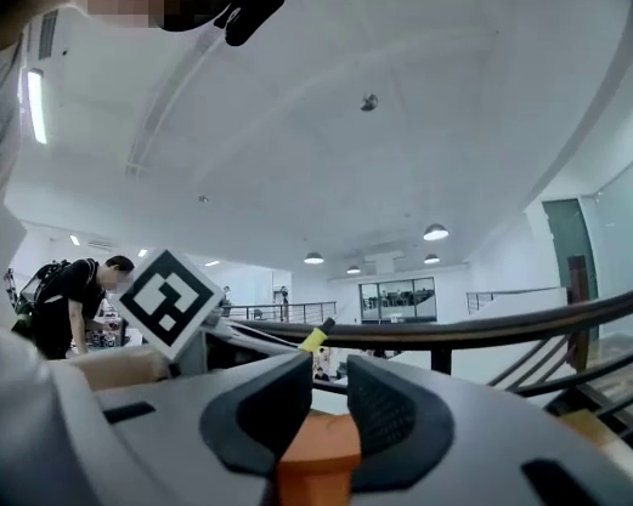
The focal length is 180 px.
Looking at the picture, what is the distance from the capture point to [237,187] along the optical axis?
350.5 centimetres

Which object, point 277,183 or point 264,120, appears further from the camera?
point 277,183

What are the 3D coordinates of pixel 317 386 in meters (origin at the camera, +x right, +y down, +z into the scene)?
(-0.004, 0.480, 0.563)

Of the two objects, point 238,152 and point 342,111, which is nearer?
point 342,111

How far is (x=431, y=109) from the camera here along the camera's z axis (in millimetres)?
1864

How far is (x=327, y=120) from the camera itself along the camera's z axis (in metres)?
2.244

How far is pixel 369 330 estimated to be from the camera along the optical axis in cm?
48.6

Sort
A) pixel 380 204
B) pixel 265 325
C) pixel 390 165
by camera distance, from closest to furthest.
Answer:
1. pixel 265 325
2. pixel 390 165
3. pixel 380 204

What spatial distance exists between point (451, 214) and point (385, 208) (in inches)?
78.15

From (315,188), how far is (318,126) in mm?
1409

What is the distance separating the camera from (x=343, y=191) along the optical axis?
374.0 centimetres

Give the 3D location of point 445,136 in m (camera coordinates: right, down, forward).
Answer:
(1.942, -1.873, 2.216)

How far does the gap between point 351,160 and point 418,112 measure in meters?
1.304

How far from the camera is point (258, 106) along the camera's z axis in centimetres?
199.3

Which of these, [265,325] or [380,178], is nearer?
[265,325]

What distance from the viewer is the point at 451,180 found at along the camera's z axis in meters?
3.080

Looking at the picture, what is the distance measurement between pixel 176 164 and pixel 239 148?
124.3 cm

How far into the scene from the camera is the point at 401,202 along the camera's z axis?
3.969 m

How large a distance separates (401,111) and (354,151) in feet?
3.138

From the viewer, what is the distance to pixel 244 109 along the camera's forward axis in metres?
2.027

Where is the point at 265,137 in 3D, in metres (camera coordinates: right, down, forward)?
(-0.774, -1.717, 2.491)

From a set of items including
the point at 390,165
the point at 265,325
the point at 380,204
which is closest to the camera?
the point at 265,325

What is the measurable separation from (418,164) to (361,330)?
11.298 ft
